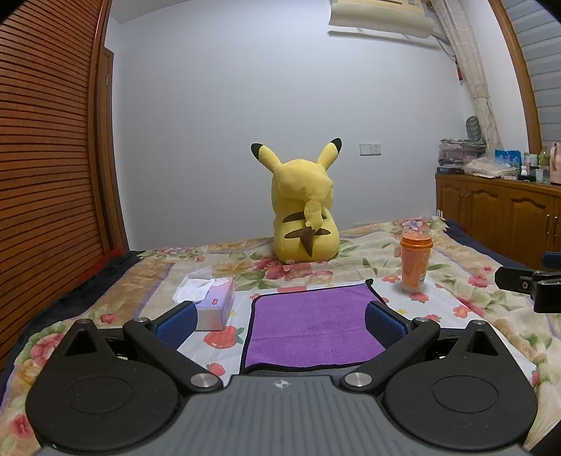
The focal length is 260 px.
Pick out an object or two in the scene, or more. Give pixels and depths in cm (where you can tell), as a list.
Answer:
- yellow plush toy (303, 210): 87.2 cm
- slatted wooden wall (45, 175)
- purple towel (308, 326): 48.8 cm
- orange cup (415, 263): 54.6 cm
- tissue box (209, 304): 49.4 cm
- wooden cabinet (501, 214): 114.8 cm

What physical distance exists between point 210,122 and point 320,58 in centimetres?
96.2

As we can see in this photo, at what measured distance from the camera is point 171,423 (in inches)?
1.65

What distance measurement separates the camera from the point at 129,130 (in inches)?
64.51

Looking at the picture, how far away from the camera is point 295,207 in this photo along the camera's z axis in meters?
0.877

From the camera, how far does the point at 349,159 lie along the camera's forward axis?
1.805m

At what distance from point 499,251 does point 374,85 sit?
4.858 feet

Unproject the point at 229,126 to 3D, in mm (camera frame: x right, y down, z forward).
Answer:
(-381, -824, 1699)

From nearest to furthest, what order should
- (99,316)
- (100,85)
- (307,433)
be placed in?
1. (307,433)
2. (99,316)
3. (100,85)

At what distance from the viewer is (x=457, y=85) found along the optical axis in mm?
1614

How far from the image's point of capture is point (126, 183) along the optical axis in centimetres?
175.1

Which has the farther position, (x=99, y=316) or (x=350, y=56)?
(x=350, y=56)

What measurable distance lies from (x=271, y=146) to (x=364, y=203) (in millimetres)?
805

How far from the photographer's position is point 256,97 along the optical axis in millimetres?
1651

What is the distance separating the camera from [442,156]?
1.739 meters

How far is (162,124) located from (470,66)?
239.9 cm

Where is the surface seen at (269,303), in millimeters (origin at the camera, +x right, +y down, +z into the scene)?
(-32, 140, 591)
